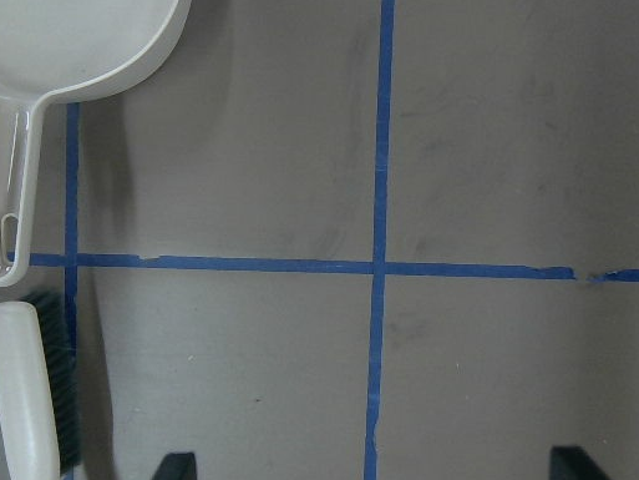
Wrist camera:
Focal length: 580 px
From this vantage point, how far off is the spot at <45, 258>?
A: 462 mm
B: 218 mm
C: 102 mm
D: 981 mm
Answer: A: 462 mm
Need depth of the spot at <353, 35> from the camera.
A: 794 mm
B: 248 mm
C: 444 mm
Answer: C: 444 mm
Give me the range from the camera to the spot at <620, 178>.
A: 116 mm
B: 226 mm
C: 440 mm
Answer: C: 440 mm
